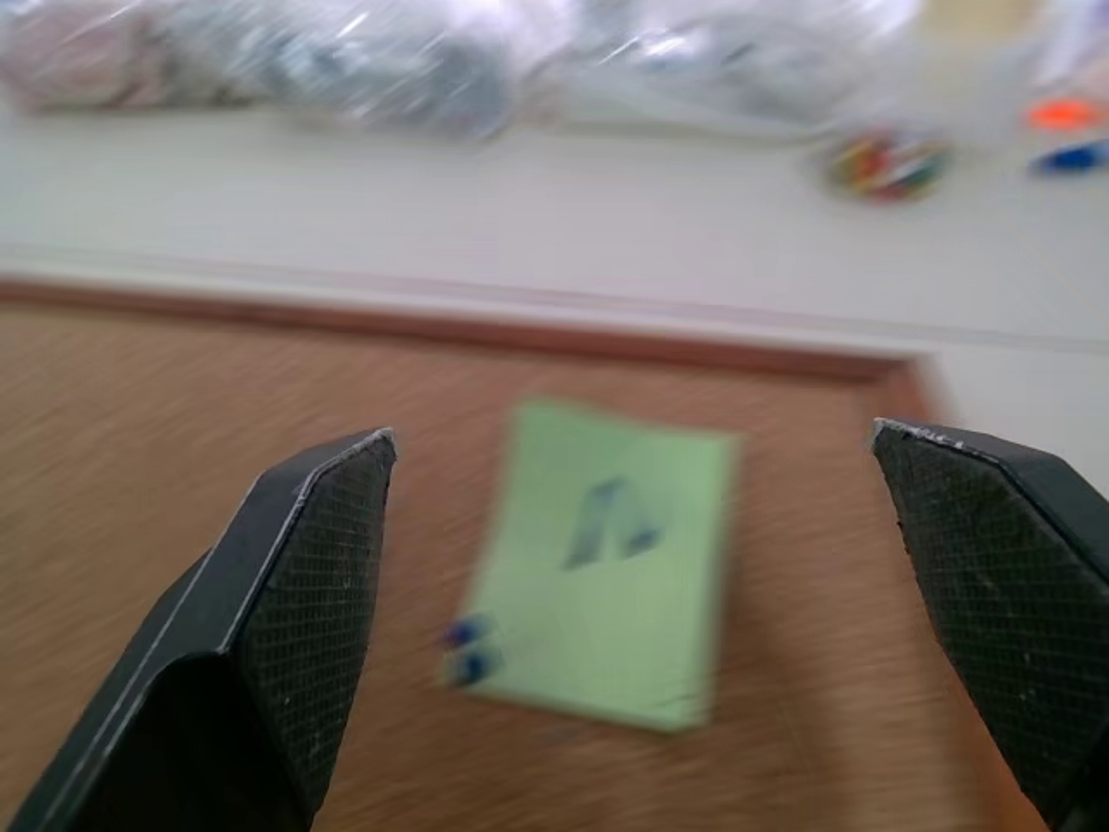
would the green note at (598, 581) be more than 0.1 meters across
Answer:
No.
